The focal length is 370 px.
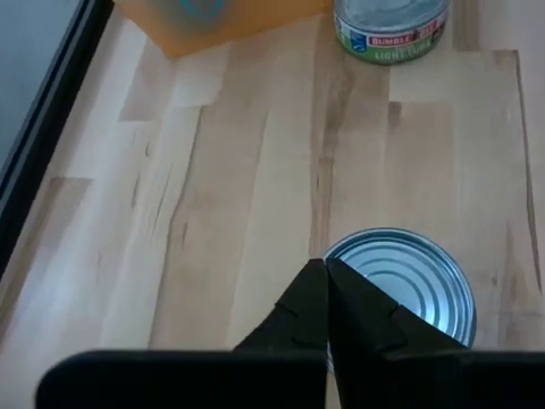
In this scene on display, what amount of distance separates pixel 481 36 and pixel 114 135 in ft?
0.972

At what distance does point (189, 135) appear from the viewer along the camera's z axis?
29.2 cm

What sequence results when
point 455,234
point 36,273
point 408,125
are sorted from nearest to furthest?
1. point 455,234
2. point 408,125
3. point 36,273

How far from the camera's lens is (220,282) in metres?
0.239

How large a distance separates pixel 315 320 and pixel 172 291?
196 mm

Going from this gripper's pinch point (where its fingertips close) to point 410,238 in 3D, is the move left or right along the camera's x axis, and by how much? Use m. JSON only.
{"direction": "right", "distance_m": 0.054}

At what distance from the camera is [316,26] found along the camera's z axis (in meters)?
0.304

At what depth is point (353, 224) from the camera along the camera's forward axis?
23.1 centimetres

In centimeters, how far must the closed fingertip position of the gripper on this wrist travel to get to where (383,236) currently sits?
9.0

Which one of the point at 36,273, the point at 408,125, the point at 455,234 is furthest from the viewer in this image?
the point at 36,273

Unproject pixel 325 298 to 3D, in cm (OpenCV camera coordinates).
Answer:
(1.1, 2.0, 7.7)

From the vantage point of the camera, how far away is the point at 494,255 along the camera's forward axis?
20.3 centimetres

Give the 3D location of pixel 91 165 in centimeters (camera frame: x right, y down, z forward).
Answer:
(-14.6, -3.2, 30.5)

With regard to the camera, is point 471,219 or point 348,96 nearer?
point 471,219

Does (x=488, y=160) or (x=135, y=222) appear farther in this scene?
(x=135, y=222)

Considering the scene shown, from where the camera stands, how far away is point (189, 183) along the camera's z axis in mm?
275

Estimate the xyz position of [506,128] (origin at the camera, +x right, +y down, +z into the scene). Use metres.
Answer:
(0.152, -0.049, 0.230)

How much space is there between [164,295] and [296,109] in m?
0.162

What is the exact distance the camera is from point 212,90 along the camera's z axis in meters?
0.305

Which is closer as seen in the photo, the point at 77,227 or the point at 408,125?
the point at 408,125

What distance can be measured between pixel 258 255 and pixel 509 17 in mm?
251

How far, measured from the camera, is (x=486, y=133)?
0.232m

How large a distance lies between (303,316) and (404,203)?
178 millimetres

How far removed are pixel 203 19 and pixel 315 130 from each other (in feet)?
0.434

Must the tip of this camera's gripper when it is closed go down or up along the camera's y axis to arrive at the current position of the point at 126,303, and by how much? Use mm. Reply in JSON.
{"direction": "down", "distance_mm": 46}

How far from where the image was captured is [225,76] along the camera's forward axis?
30.7 cm

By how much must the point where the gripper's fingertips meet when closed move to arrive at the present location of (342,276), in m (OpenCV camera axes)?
(0.001, -0.002, -0.018)
